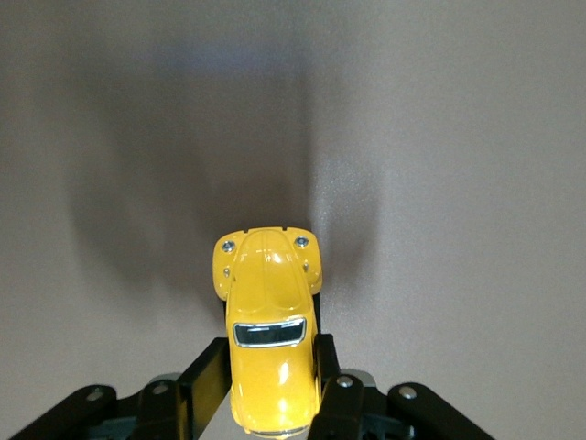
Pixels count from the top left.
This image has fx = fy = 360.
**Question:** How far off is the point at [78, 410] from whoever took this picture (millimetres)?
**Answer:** 101 millimetres

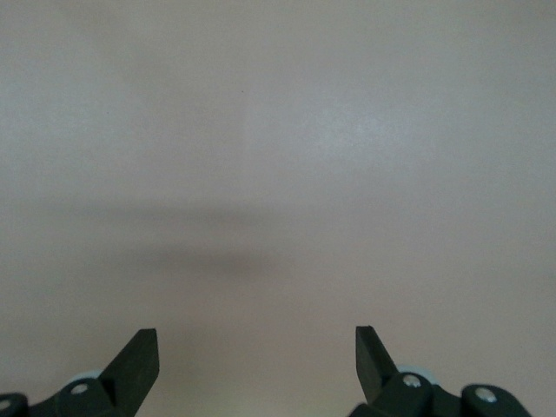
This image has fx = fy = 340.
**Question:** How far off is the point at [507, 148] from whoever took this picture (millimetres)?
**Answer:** 578 millimetres

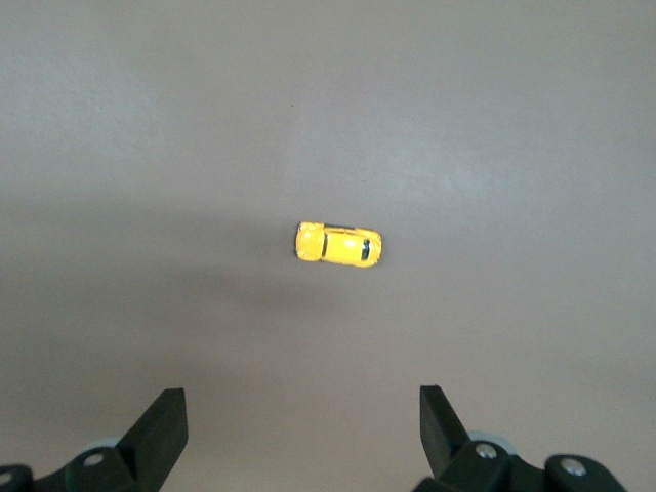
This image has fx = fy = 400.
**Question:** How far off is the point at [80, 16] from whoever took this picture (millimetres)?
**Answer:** 490 millimetres

